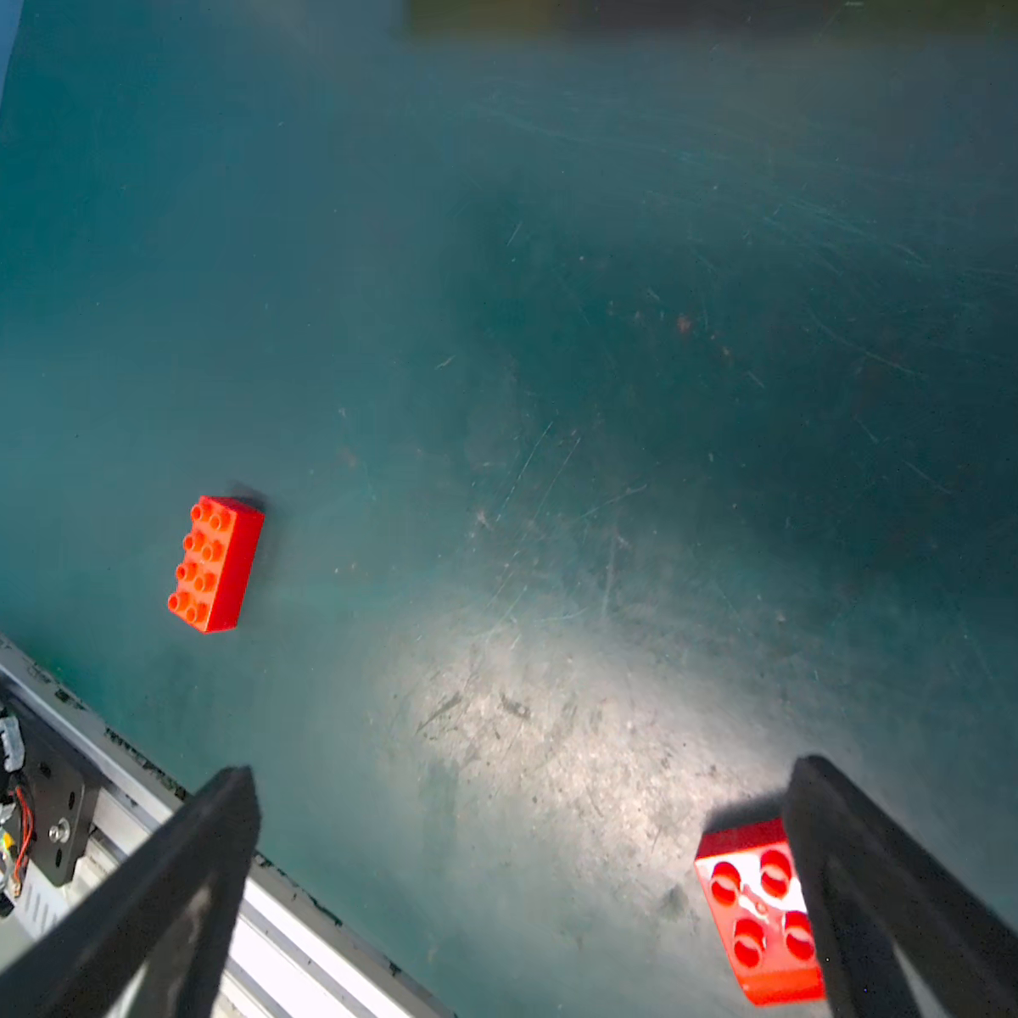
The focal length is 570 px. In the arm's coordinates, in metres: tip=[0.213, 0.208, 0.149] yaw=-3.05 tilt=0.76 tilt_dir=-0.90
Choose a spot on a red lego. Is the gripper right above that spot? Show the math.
Red lego: pixel (211, 578)
Going straight down, the gripper lands at: (659, 668)
Gap right in the image ≈ -0.227 m
Gap up in the image ≈ 0.032 m
Image right, in the arm's axes = (cos(yaw), sin(yaw)) = (cos(-3.05), sin(-3.05)) = (-0.996, -0.091)
Image up, in the arm's axes = (-sin(yaw), cos(yaw)) = (0.091, -0.996)
Move = gap right * image right + gap up * image up = -0.227 * (-0.996, -0.091) + 0.032 * (0.091, -0.996) = (0.229, -0.011) m
Target = tip + move = (0.213, 0.208) + (0.229, -0.011) = (0.442, 0.197) m
Distance to move = sqrt(0.229^2 + (-0.011)^2) = 0.229 m
Lined up (within 0.02 m)? 0.229 >= 0.02, so no
